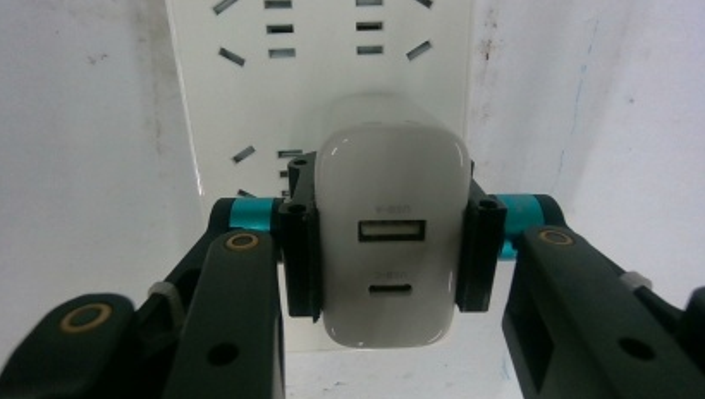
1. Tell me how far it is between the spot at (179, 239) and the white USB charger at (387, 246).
4.1in
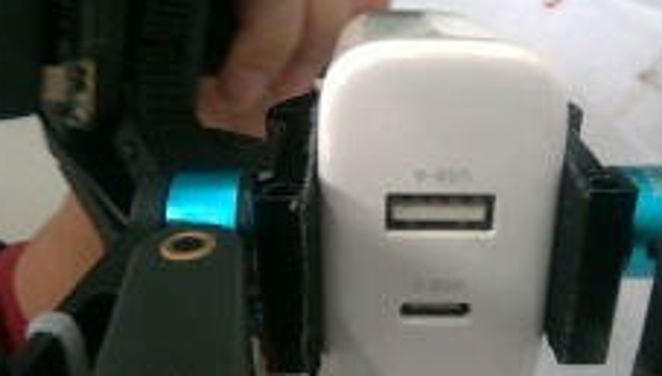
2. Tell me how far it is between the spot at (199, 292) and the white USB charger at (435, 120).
1.5in
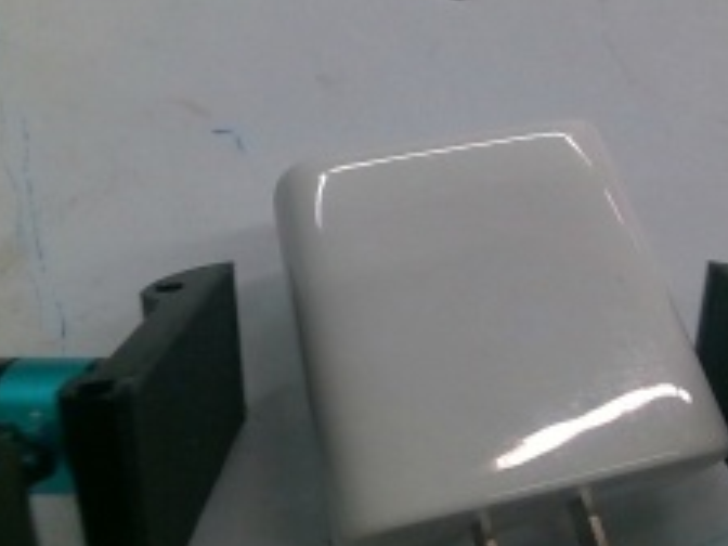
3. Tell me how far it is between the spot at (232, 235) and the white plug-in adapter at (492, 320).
2.1in
